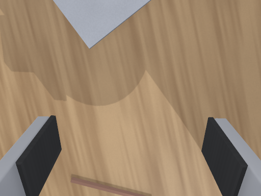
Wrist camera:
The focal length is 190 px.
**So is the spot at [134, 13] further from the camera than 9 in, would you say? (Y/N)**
N

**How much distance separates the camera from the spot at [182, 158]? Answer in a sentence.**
The spot at [182, 158] appears at a camera distance of 0.115 m.

